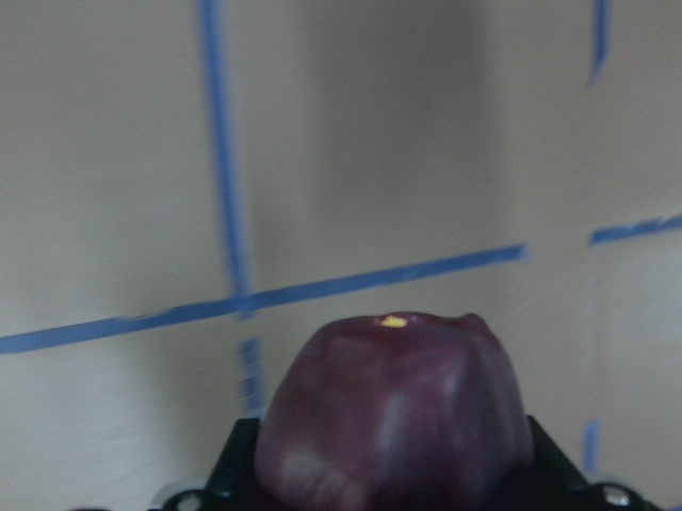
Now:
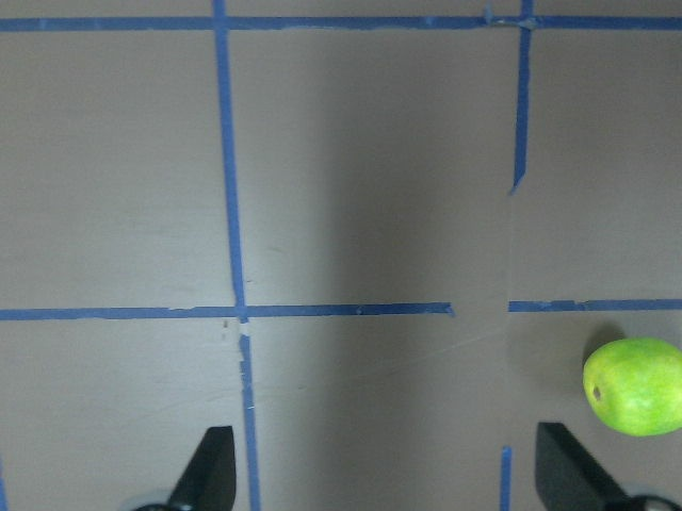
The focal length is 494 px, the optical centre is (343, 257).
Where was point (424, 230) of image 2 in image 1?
[481, 149]
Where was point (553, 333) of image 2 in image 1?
[643, 264]
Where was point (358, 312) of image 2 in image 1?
[408, 276]
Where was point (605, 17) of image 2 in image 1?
out of view
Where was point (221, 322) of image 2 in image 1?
[212, 324]
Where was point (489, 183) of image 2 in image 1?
[556, 74]
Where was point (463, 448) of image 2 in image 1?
hidden
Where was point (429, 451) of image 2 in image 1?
hidden
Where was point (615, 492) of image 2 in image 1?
on the gripper
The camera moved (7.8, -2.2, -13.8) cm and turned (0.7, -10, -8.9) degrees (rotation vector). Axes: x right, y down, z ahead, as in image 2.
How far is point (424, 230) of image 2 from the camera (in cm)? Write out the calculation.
Same point in image 1: (481, 149)
Lens distortion: small
Corrected for the turn = (481, 149) rotated by (-0.7, 10, 8.9) degrees = (595, 179)
Shift in x = 595 - 424 = 171 px
Pixels from centre = 595 - 343 = 252 px
Depth = (focal length * move right - pixels from centre * move ahead) / shift = (494 * 7.8 - 252 * (-13.8)) / 171 = (3853.2 - (-3477.6)) / 171 = 7330.8 / 171 = 42.9 cm
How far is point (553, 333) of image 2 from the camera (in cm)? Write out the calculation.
Same point in image 1: (643, 264)
Lens distortion: small
Corrected for the turn = (643, 264) rotated by (-0.7, 10, 8.9) degrees = (770, 331)
Shift in x = 770 - 553 = 217 px
Pixels from centre = 770 - 343 = 427 px
Depth = (focal length * move right - pixels from centre * move ahead) / shift = (494 * 7.8 - 427 * (-13.8)) / 217 = (3853.2 - (-5892.6)) / 217 = 9745.8 / 217 = 44.9 cm
